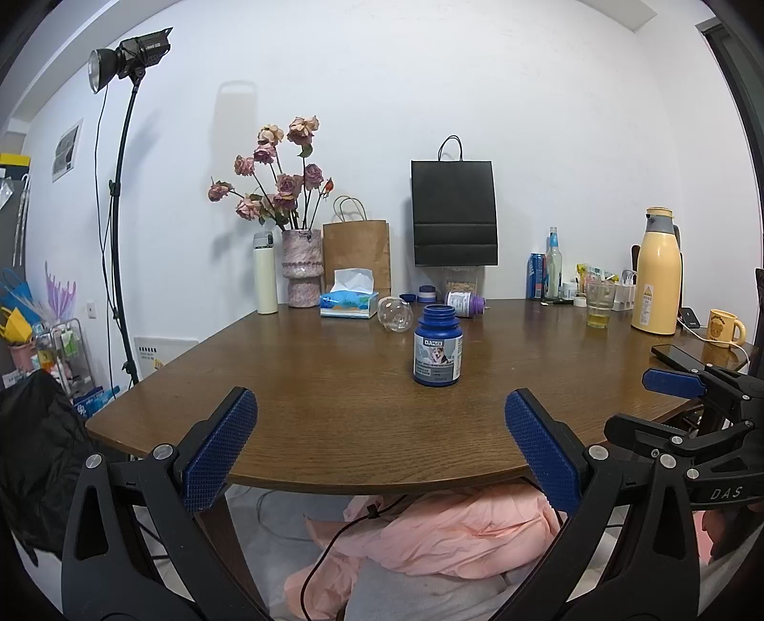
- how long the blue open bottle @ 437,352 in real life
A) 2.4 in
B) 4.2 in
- B
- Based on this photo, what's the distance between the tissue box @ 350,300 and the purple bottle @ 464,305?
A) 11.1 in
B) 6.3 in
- A
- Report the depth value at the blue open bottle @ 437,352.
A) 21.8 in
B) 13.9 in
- B
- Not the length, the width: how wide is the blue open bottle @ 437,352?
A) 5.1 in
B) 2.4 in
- B
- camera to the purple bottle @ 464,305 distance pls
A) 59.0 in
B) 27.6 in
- B
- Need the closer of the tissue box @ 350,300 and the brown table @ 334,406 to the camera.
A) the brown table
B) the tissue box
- A
